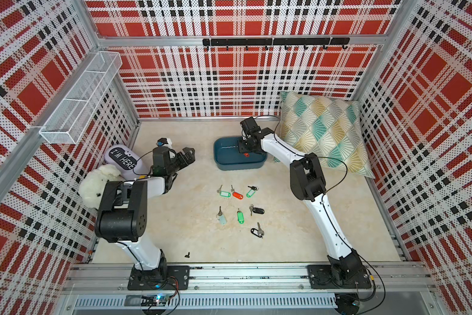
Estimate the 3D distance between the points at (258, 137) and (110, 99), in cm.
73.7
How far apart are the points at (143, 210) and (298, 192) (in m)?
0.428
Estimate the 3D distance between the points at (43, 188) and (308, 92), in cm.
116.6
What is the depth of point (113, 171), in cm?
81.6
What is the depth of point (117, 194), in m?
0.539
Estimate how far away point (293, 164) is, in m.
0.665
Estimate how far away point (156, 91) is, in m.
1.152
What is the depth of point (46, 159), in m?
0.674
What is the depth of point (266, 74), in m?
1.085
